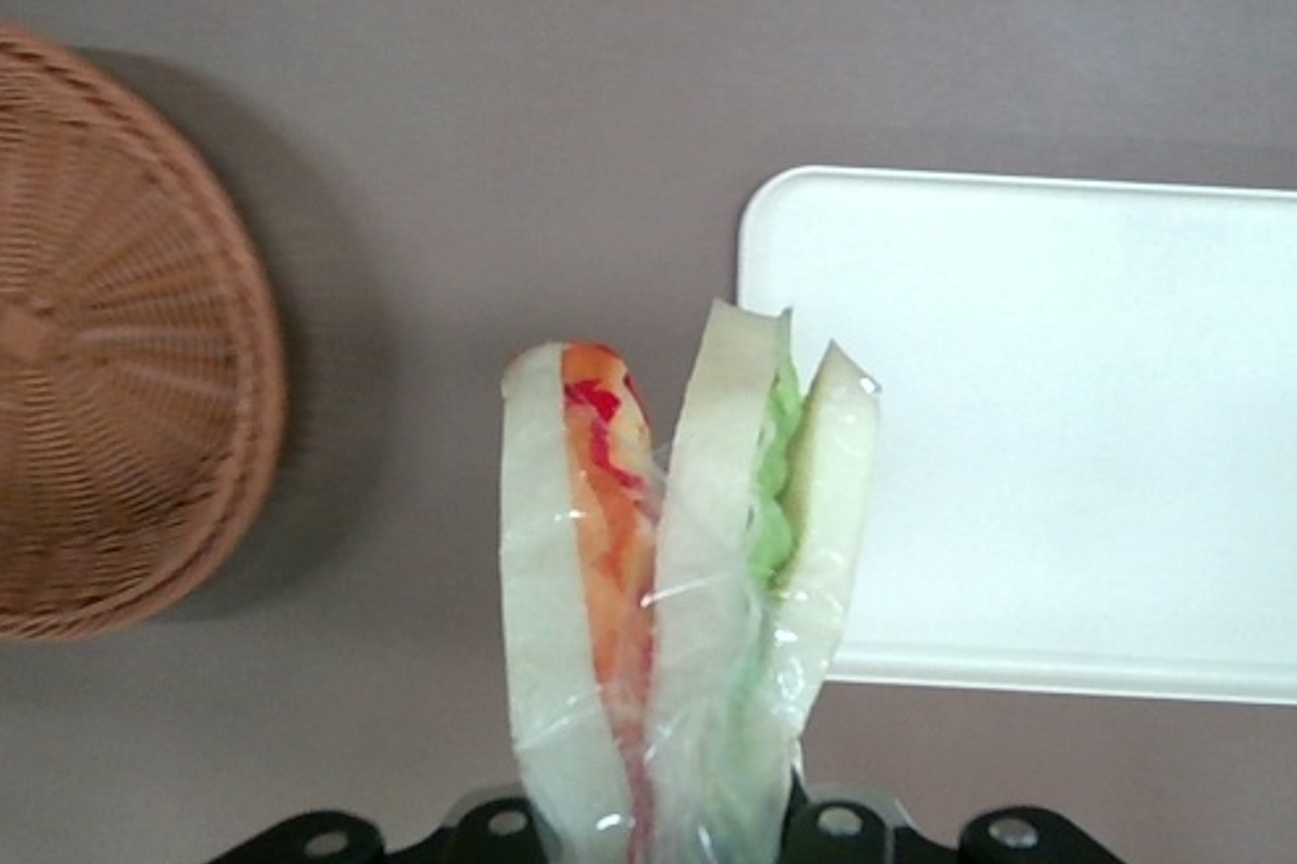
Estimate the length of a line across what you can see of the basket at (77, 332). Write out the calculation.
Real span ≈ 26.2 cm
Edge pixels: (103, 74), (103, 628)
Apparent span = 628 - 74 = 554 px
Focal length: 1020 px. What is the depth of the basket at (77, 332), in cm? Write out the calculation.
Distance = focal length × real span / apparent span = 1020 × 26.2 / 554 = 48.2 cm
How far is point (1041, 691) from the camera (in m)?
0.549
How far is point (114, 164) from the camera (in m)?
0.479
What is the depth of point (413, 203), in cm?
49.6
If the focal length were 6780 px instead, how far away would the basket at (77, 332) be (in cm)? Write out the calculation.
Distance = focal length × real span / apparent span = 6780 × 26.2 / 554 = 320.6 cm
